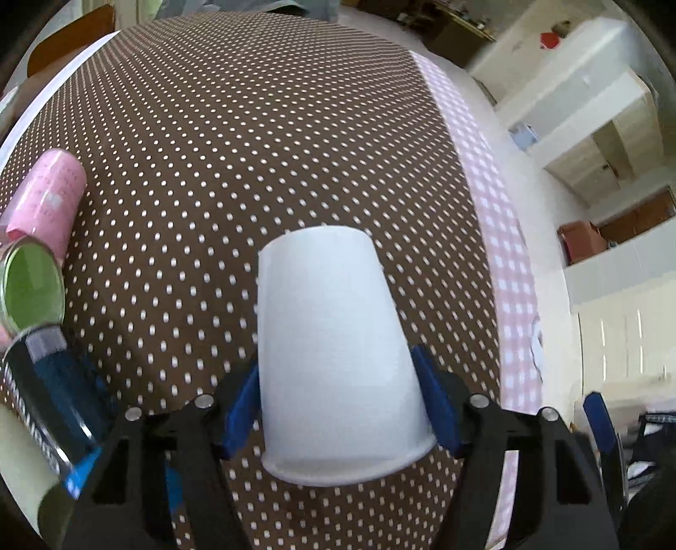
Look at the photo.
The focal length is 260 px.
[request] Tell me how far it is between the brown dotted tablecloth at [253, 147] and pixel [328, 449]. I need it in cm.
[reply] 17.3
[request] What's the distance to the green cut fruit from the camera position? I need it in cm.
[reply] not found
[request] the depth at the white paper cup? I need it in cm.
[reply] 8.3
